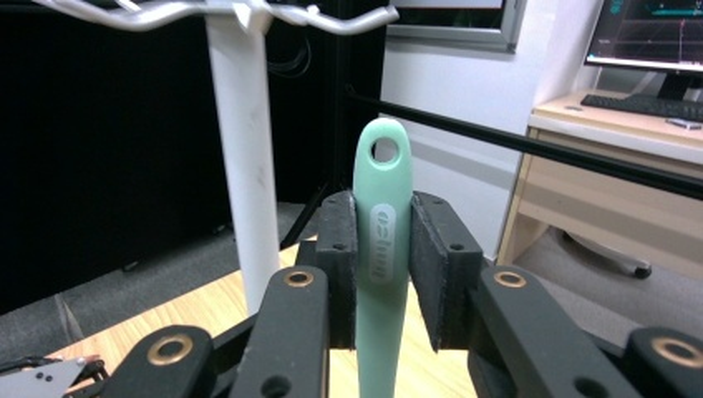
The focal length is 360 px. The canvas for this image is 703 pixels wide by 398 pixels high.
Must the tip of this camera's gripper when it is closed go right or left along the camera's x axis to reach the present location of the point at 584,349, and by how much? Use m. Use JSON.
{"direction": "right", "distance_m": 0.025}

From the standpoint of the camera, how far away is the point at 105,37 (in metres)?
1.065

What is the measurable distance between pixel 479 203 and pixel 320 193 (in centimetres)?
72.1

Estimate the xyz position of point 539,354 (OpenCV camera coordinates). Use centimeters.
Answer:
(2.7, 2.2, 5.1)

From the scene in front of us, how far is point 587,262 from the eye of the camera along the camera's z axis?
1758 millimetres

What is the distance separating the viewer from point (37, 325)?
1.232m

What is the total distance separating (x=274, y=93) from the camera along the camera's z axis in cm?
154.6

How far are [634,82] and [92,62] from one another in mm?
2201

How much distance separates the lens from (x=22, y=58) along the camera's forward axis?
962 millimetres

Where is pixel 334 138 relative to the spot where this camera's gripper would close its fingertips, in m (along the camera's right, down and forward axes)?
(-0.082, -0.269, 1.463)

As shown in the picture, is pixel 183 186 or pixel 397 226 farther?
pixel 183 186

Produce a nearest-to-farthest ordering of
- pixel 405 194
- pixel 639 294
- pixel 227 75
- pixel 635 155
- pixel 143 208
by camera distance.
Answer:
pixel 405 194
pixel 227 75
pixel 635 155
pixel 143 208
pixel 639 294

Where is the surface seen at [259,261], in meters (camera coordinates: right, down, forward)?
(-0.042, 0.029, 0.166)

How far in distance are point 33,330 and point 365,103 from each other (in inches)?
56.17

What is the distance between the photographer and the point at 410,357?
1.611 feet

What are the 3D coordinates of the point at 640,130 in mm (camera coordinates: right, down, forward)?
(897, -212, 1105)

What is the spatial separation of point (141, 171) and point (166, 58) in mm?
406

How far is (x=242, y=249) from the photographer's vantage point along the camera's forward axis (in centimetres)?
16.4

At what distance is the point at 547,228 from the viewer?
78.74 inches

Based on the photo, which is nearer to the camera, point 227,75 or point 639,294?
point 227,75

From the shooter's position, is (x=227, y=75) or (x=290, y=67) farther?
(x=290, y=67)

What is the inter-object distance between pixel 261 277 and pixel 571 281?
1.830 m

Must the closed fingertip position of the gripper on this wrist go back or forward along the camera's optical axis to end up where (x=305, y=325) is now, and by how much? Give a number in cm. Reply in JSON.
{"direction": "back", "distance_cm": 5.5}

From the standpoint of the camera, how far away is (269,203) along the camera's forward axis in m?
0.157

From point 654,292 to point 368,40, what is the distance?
65.22 inches

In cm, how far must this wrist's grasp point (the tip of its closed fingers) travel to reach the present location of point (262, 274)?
8.2

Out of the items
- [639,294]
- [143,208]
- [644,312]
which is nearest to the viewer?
[143,208]
